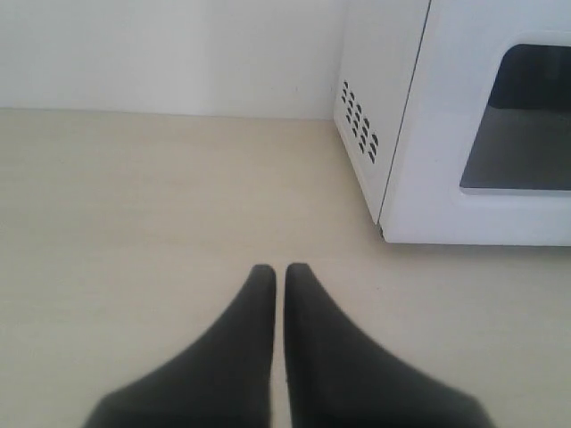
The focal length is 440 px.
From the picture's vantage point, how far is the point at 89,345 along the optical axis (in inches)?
12.49

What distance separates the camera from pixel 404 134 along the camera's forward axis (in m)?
0.343

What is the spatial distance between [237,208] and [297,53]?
0.799 feet

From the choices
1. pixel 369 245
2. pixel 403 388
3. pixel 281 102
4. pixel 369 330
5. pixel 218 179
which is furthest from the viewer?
pixel 281 102

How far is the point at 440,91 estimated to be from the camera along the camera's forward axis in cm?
30.7

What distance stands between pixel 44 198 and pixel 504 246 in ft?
1.534

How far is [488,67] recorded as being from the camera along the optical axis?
0.299 m

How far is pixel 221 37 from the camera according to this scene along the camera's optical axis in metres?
0.569

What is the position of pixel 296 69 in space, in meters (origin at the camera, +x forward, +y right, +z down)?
(0.600, 0.017, -0.171)

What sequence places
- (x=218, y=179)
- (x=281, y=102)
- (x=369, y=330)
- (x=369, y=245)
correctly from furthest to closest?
(x=281, y=102) → (x=218, y=179) → (x=369, y=245) → (x=369, y=330)

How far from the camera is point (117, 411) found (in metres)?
0.052

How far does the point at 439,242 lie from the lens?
397 mm

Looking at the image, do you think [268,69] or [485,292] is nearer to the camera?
[485,292]

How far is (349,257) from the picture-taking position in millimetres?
411

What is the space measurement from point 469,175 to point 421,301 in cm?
11.6

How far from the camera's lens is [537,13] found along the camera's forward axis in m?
0.280

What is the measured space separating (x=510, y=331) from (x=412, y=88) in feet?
0.671

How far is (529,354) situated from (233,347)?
336 millimetres

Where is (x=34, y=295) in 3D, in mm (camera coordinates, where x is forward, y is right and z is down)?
(352, -198, 80)

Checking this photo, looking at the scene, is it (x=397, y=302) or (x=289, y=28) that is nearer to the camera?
(x=397, y=302)

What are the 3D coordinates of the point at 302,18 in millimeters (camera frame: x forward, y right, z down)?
(558, 23, -222)

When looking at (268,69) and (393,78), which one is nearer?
(393,78)

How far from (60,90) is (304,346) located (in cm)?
63.4
